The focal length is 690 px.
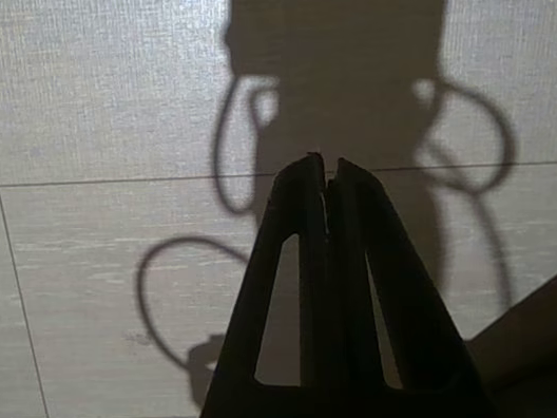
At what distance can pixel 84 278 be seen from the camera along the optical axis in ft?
1.594

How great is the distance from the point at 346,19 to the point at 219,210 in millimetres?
150

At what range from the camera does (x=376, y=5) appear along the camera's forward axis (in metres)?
0.416

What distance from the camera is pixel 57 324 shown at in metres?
0.501

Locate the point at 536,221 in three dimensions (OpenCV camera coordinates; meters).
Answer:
(0.176, 0.008, 0.471)

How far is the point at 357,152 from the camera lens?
451 mm

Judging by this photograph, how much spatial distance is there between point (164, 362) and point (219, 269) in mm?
90

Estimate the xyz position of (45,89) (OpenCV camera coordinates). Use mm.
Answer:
(-149, -77, 434)

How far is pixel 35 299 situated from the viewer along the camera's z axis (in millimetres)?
493

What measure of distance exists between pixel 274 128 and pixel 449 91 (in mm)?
114

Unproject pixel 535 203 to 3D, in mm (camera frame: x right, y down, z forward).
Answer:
(173, -4, 466)

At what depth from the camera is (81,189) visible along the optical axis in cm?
46.0

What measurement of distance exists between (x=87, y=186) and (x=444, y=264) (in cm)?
25.3

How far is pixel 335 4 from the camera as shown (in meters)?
0.416

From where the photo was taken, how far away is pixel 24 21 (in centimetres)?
41.8

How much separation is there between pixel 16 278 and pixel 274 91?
0.229 meters

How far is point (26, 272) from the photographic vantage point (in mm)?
485

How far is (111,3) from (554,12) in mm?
270
